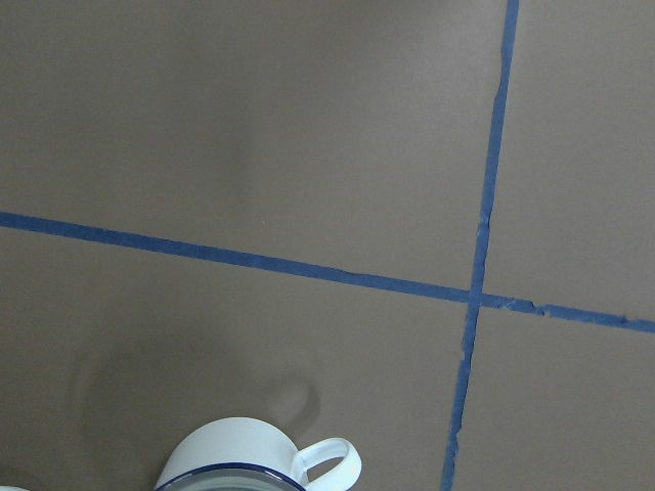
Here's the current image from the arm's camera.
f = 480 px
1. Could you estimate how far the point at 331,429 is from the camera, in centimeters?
About 33.4cm.
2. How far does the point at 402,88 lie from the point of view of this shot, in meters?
About 0.352m.
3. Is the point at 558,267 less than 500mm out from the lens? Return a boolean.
True
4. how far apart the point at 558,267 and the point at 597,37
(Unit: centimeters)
About 18.7cm.
